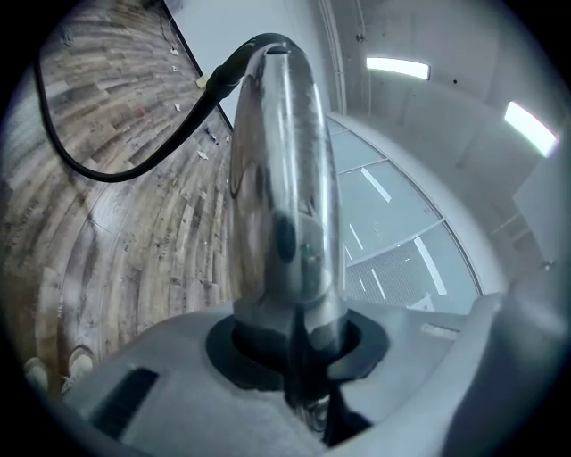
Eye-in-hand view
Of the two, the spot at x=168, y=249 and the spot at x=194, y=141, the one nearest the camera is the spot at x=168, y=249.
Of the spot at x=385, y=273 and the spot at x=384, y=195, the one sitting further away is the spot at x=384, y=195.
Checking the spot at x=351, y=266 against the spot at x=177, y=292, the one with less depth is the spot at x=177, y=292.
